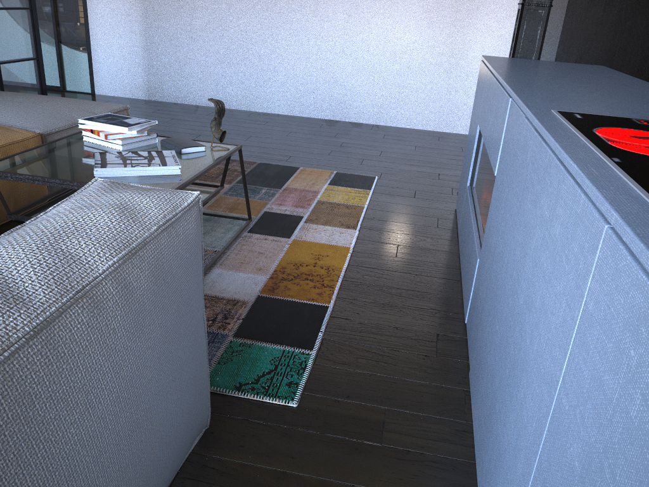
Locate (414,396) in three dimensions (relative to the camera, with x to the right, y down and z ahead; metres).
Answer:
(0.27, 0.44, 1.67)

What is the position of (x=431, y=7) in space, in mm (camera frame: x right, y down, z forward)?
(921, -2056, 4820)

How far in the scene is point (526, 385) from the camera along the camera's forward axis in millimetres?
1015

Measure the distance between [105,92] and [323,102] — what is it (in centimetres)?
224

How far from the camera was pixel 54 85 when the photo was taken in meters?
5.73

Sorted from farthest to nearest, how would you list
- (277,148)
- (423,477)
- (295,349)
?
1. (277,148)
2. (295,349)
3. (423,477)

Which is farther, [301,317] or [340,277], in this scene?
[340,277]

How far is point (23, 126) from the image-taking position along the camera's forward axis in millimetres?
2846

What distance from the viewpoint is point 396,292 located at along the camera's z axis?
7.39ft

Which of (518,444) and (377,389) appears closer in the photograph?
(518,444)

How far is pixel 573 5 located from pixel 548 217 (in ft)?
32.4

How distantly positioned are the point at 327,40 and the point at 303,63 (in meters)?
0.29

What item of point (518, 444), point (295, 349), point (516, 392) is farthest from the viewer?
point (295, 349)

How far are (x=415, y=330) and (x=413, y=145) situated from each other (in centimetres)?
288

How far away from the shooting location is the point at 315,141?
4499 millimetres

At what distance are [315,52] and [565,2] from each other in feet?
22.0

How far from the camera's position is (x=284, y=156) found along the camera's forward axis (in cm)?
401

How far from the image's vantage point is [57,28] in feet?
18.2

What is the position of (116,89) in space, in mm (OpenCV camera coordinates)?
(-2083, -1586, 5641)

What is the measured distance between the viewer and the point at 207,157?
2.37 metres

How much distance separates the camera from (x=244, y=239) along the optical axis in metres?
2.61

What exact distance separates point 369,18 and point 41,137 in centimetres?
317

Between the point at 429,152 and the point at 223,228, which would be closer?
the point at 223,228
